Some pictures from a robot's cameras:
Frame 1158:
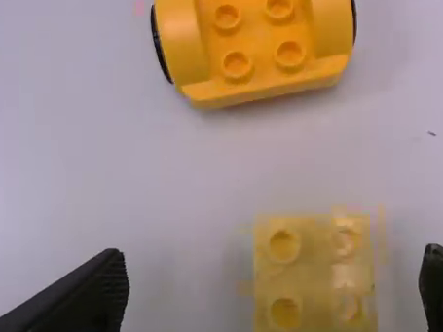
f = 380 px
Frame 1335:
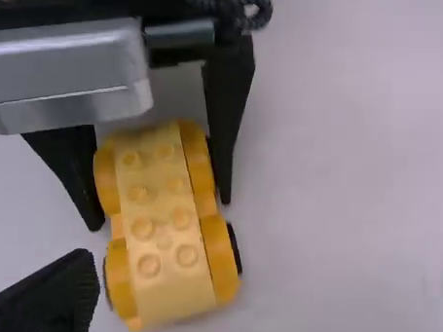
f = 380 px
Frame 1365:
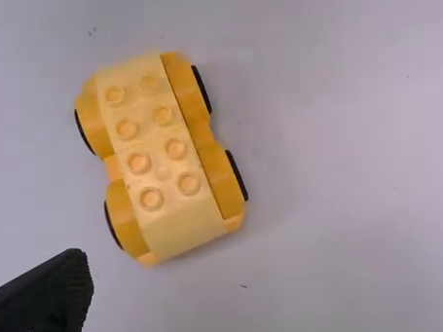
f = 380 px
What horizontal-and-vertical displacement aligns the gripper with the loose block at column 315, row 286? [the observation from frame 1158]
Right 11mm, then down 4mm
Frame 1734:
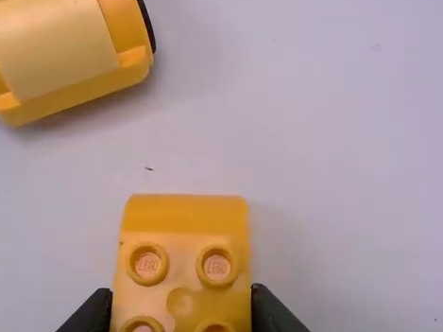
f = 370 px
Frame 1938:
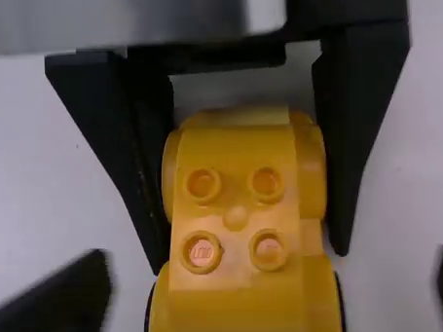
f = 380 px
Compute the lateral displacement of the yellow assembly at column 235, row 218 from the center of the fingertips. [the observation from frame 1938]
Left 10mm
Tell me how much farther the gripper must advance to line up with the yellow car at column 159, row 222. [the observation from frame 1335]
60mm
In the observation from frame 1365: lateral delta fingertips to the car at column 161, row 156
Left 46mm
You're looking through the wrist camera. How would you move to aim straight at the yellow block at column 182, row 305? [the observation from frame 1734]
Right 0mm, then up 12mm
